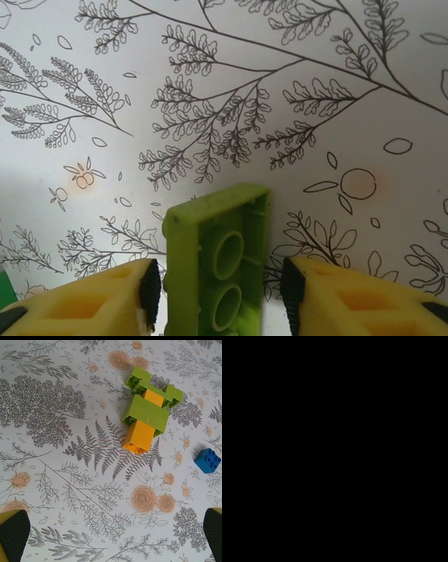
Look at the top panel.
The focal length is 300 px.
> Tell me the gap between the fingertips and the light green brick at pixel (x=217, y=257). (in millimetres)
12 millimetres.
